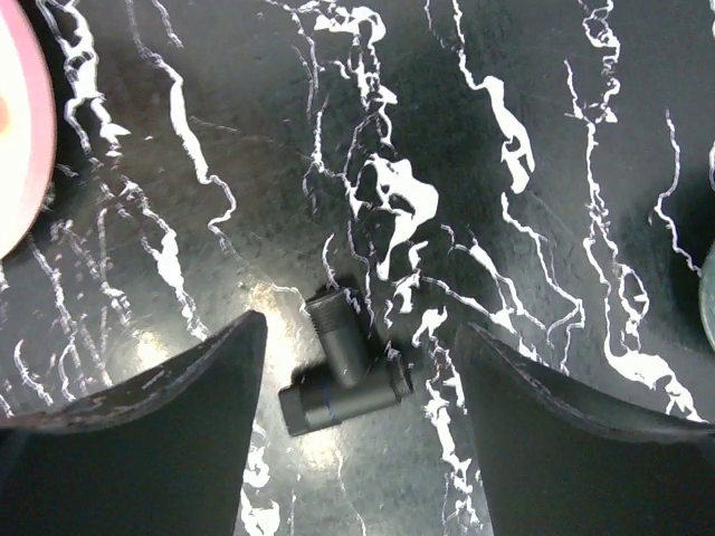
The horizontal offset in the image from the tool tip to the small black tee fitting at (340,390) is 0.8 centimeters to the left.
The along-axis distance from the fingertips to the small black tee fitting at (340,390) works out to 1.0 centimeters.
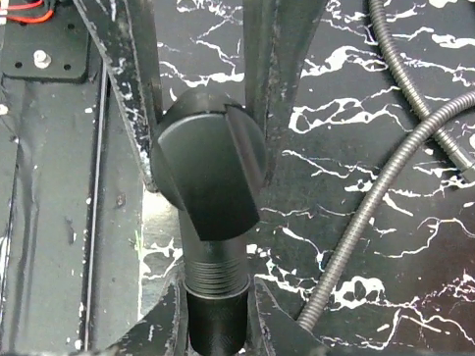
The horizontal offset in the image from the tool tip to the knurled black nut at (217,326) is 0.2 centimeters to the left.
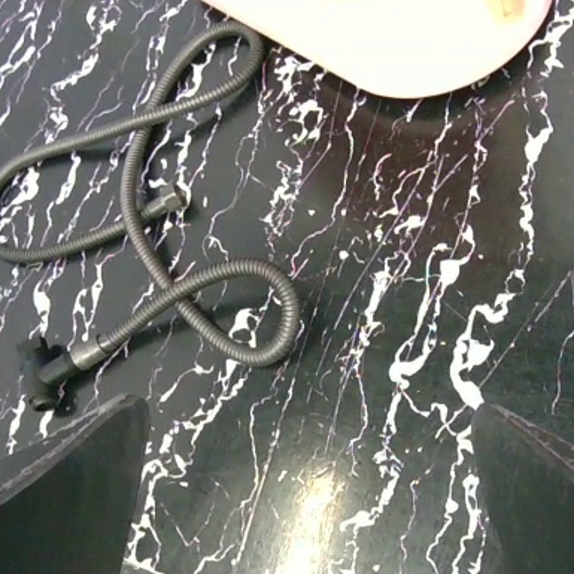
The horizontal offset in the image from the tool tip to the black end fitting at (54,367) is 20.7 centimeters to the left.
